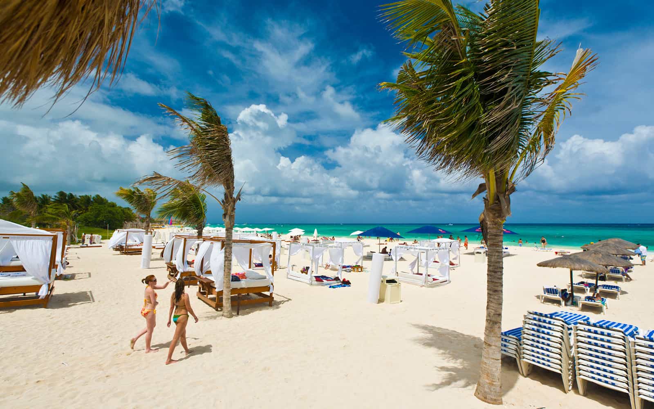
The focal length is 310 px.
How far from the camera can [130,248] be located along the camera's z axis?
23.7m

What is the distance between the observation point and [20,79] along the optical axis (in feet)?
5.26

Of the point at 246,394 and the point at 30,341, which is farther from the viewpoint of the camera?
the point at 30,341

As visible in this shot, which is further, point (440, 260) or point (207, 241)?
point (440, 260)

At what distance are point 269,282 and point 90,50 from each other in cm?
851

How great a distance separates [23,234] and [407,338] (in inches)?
409

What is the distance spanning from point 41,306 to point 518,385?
1165 cm

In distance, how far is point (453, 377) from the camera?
5.13 m

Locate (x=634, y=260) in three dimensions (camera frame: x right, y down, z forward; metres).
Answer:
(23.41, 4.28, 23.72)

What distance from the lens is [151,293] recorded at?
5.85 metres

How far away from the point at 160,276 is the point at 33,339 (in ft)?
26.8

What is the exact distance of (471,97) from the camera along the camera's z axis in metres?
3.82

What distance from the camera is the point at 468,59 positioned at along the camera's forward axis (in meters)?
3.88

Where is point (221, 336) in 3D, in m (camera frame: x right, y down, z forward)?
(-2.32, 2.90, 6.86)

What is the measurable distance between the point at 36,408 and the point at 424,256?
1291 cm

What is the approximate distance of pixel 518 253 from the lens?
28234mm

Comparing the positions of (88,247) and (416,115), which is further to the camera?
(88,247)

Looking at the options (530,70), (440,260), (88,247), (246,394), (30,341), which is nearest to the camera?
(530,70)

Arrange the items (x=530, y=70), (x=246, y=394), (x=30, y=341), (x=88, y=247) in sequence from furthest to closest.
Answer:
(x=88, y=247)
(x=30, y=341)
(x=246, y=394)
(x=530, y=70)

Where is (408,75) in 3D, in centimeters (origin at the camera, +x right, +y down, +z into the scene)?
(118, -186, 451)

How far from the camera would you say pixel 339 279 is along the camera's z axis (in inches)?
547

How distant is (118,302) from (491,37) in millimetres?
11141

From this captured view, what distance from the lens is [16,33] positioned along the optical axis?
133 cm
